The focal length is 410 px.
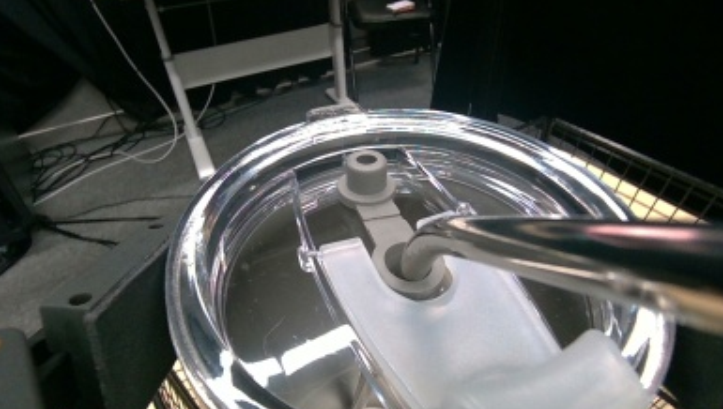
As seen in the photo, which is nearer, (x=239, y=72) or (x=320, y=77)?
(x=239, y=72)

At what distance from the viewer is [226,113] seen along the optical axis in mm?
2058

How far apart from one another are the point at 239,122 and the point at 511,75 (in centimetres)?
126.2

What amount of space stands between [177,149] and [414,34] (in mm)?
1434

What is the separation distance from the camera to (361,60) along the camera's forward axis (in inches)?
91.95

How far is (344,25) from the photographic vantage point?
6.078 ft

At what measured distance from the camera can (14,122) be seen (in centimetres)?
175.3

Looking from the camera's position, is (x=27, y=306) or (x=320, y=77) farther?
(x=320, y=77)

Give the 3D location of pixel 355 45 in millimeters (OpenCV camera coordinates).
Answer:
(-32, -881, 2270)

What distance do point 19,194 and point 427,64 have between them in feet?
6.474

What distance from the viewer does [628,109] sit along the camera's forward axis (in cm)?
100.6

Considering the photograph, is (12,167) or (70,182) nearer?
(12,167)

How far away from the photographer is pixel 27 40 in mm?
1615

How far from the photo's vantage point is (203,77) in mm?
1776

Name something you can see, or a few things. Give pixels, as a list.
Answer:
- shiny metal straw [573,241]

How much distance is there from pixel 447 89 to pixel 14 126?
184.4 cm

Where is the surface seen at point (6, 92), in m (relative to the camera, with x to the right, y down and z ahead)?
(-1.455, -0.458, 1.660)

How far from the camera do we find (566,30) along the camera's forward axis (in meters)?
1.122
